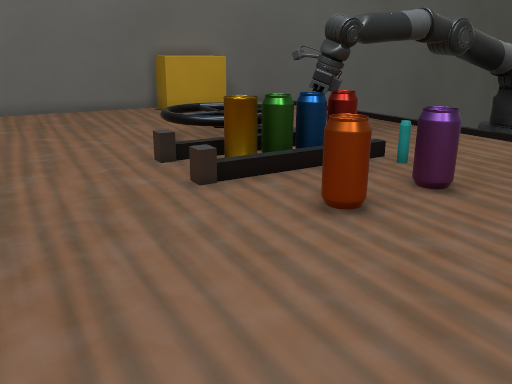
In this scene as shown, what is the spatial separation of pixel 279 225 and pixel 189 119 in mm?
466

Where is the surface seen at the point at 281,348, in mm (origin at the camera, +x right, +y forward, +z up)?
(18, 315, -108)

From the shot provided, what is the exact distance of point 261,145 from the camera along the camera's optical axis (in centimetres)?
94.3

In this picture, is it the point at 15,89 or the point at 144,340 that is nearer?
the point at 144,340

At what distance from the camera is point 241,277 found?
413 millimetres

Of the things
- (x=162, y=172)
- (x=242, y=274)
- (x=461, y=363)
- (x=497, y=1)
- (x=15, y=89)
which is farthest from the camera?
(x=497, y=1)

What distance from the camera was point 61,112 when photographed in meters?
1.49

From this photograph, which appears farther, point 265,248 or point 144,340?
point 265,248

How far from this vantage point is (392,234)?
1.682 ft

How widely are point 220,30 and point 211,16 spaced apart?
6.0 centimetres

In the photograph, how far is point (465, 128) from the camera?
3.759 ft

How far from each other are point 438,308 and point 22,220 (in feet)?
1.54

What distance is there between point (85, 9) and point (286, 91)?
839 mm

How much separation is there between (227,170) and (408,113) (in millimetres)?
1872

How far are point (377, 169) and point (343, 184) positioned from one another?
24.5 cm

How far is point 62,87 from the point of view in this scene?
1477 millimetres

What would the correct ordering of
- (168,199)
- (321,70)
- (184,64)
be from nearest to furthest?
(168,199) → (321,70) → (184,64)

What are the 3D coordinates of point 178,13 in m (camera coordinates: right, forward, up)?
(-0.274, 1.610, 0.631)

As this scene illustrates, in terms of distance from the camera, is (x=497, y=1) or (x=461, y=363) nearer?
(x=461, y=363)

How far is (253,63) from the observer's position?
1.81 m

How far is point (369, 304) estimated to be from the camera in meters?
0.37

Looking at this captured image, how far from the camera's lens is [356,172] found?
0.57m

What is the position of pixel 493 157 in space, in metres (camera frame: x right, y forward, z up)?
(0.466, 0.894, 0.068)
